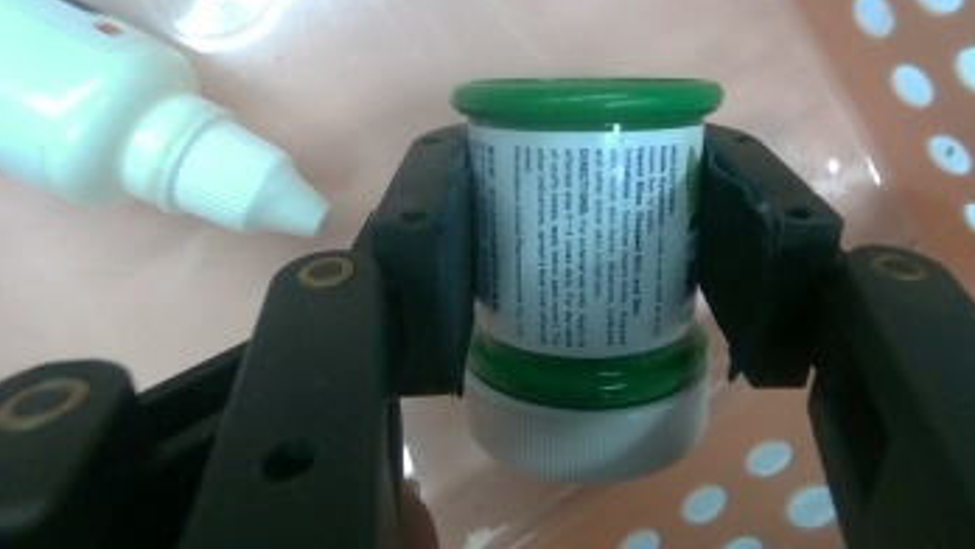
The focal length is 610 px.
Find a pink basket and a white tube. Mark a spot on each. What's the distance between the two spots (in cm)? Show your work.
Pink basket: pixel (965, 32), depth: about 9.4 cm
White tube: pixel (110, 113), depth: about 9.3 cm
Offset in the image plane: about 13.3 cm
Depth offset = 9.4 - 9.3 = 0.1 cm
Total distance = sqrt(offset in the image plane^2 + depth offset^2) = sqrt(13.3^2 + 0.1^2) = 13.3 cm
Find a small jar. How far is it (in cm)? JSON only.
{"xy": [581, 270], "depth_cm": 7.6}
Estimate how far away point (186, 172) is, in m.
0.099
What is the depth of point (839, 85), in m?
0.128
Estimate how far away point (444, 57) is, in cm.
12.3
